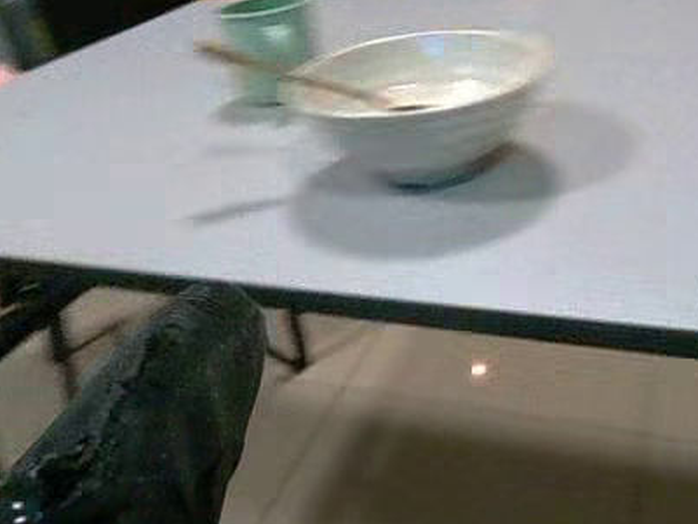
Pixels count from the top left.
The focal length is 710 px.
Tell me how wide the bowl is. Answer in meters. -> 0.118 m
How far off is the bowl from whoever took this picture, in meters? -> 0.458 m
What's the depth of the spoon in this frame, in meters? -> 0.450 m
